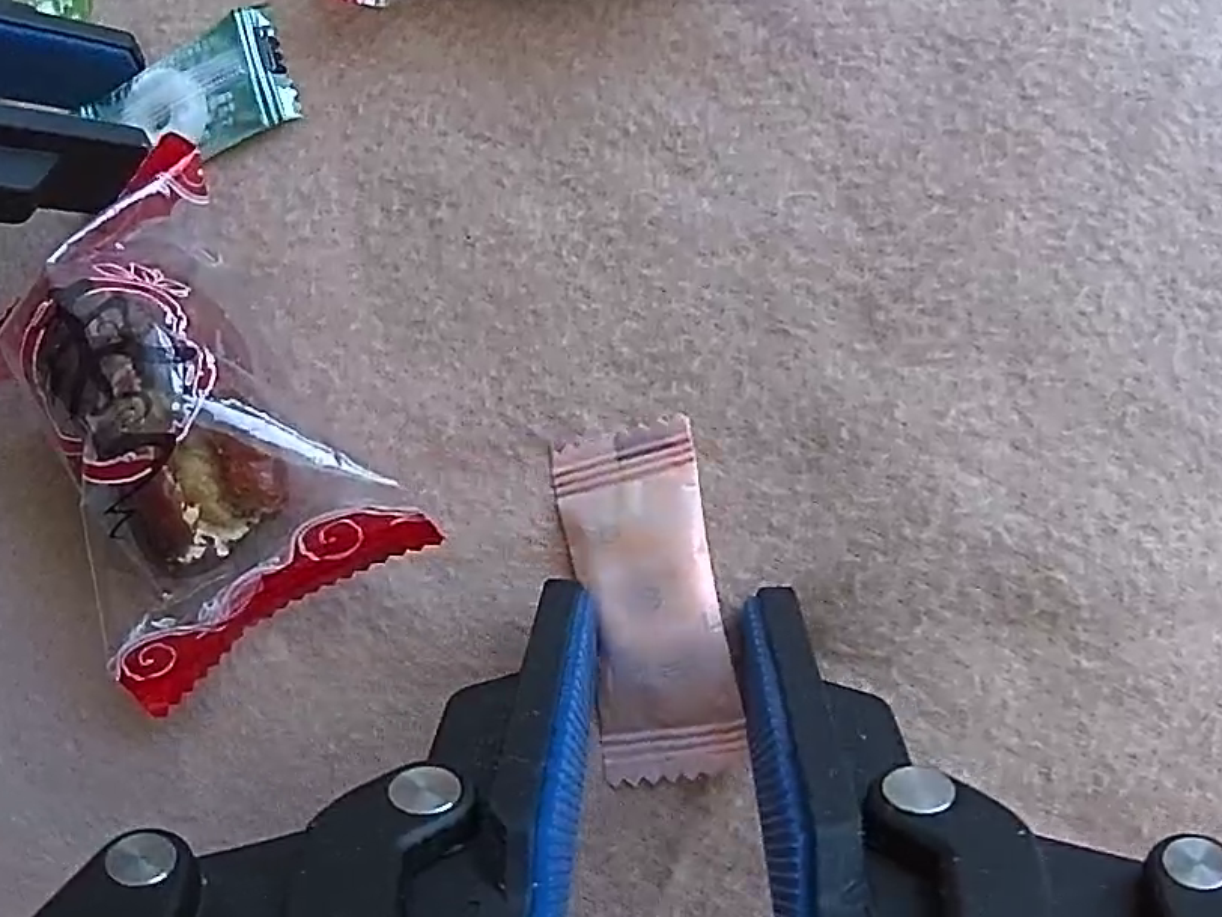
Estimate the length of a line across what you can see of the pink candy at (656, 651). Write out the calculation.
Physical size ≈ 4.8 cm
Endpoints: (617, 433), (680, 780)
Apparent size = √((680 − 617)² + (780 − 433)²) = 353 px
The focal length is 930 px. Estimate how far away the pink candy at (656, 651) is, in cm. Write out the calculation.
Distance from the camera = focal length × physical size ÷ apparent size = 930 × 4.8 ÷ 353 = 12.6 cm
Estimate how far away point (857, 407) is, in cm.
12.7
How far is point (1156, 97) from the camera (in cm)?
13.3
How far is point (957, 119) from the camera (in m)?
0.136
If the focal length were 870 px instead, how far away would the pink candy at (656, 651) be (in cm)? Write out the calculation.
Distance from the camera = focal length × physical size ÷ apparent size = 870 × 4.8 ÷ 353 = 11.8 cm
